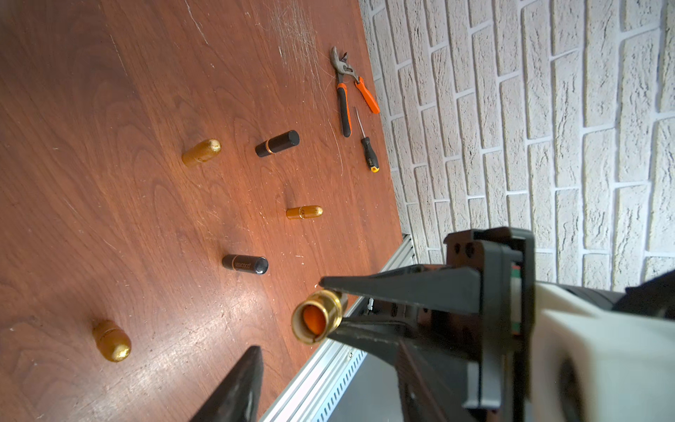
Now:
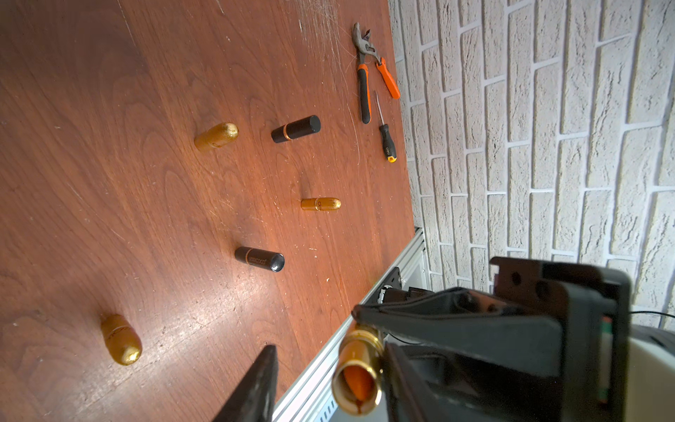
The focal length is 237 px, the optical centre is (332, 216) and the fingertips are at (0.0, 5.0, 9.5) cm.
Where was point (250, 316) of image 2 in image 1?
[239, 322]
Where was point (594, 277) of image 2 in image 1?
[506, 235]
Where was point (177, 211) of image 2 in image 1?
[165, 222]
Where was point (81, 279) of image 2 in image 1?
[74, 287]
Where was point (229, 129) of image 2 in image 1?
[212, 144]
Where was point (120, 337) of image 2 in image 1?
[111, 337]
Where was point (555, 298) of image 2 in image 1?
[477, 254]
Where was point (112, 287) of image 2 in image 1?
[104, 294]
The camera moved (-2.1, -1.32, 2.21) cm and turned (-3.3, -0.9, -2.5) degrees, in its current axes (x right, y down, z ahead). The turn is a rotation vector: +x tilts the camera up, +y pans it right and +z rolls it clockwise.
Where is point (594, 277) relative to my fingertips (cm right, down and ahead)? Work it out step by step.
Match in image 1: (506, 235)
Lens distortion: small
Corrected for the turn = (506, 235) rotated by (3.3, 0.9, 2.5) degrees = (510, 229)
Parallax in x = 510 - 594 = -84 px
Pixels from centre = 510 - 332 = 178 px
Depth = (focal length * move right - pixels from centre * move ahead) / parallax = (237 * (-2.1) - 178 * 2.21) / (-84) = (-497.7 - 393.38) / (-84) = -891.08 / (-84) = 10.6 cm
Right of the camera ~ 11.8 cm
Down from the camera ~ 2.5 cm
From the fingertips = (right, down, depth) - fingertips = (11.8, 2.5, 10.6) - (0.0, 5.0, 9.5) = (11.8, -2.5, 1.1) cm
Is that point where the fingertips would close? no
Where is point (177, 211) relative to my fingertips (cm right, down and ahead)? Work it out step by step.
Match in image 1: (165, 222)
Lens distortion: small, but non-square pixels can throw off triangulation
Depth ~ 25.6 cm
Right of the camera = (x - centre x) * depth / focal length = (177 - 332) * 25.6 / 237 = -16.7 cm
Down from the camera = (y - centre y) * depth / focal length = (211 - 216) * 25.6 / 237 = -0.5 cm
From the fingertips = (right, down, depth) - fingertips = (-16.7, -0.5, 25.6) - (0.0, 5.0, 9.5) = (-16.7, -5.5, 16.1) cm
Is that point where the fingertips would close? no
